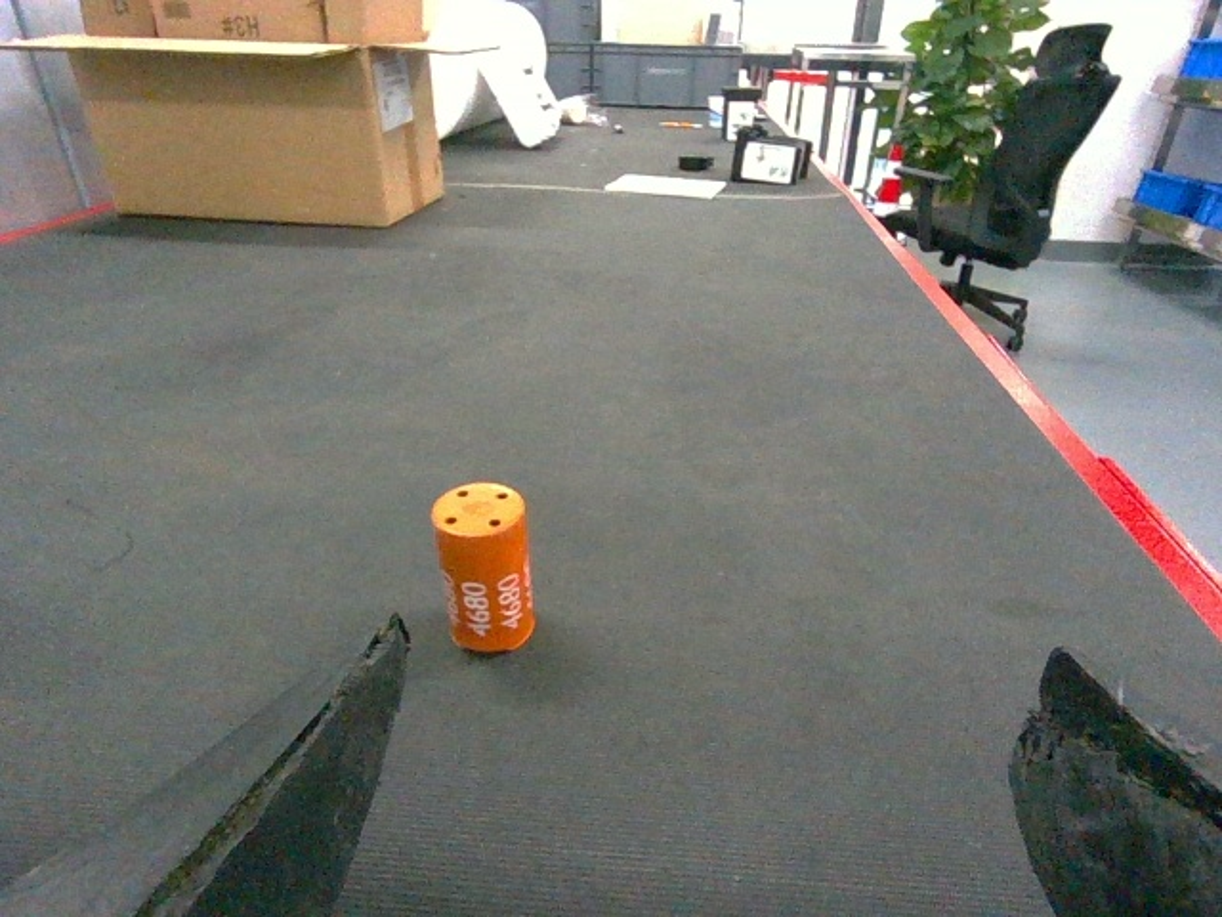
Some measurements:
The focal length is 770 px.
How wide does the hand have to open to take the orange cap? 4 cm, roughly.
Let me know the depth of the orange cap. Depth: 36 cm.
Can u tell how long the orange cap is Around 9 cm long.
